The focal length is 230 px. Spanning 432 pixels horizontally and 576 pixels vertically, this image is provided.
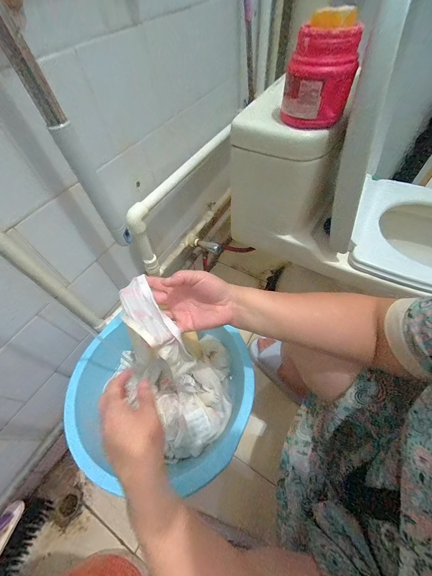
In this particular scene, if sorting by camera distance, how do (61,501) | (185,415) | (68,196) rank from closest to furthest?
(68,196) → (185,415) → (61,501)

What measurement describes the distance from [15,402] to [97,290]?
0.885ft

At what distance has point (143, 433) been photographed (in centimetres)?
25.5

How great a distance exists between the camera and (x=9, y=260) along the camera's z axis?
1.151 feet

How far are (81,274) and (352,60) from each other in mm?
564

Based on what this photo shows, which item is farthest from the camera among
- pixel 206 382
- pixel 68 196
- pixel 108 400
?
pixel 206 382

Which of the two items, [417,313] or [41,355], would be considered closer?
[417,313]

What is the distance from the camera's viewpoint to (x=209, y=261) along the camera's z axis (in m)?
0.730

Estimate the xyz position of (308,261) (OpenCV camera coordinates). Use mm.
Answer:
(222, -63, 566)

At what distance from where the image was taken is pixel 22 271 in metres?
0.370

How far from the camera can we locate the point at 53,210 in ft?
1.291

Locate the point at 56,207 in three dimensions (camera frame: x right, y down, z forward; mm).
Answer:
(-269, -136, 395)

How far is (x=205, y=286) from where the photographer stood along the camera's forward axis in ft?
1.035

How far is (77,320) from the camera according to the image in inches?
19.66

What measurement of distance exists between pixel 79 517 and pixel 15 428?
33.7 centimetres

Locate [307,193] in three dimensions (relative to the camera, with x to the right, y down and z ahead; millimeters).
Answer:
(219, -227, 561)

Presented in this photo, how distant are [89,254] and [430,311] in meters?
0.555

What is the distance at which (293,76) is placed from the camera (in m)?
0.341

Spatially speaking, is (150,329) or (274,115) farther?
(274,115)

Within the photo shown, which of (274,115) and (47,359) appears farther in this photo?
(47,359)

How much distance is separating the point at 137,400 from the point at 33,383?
0.347 m

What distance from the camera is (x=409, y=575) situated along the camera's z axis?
208 millimetres

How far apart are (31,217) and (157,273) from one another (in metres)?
0.321
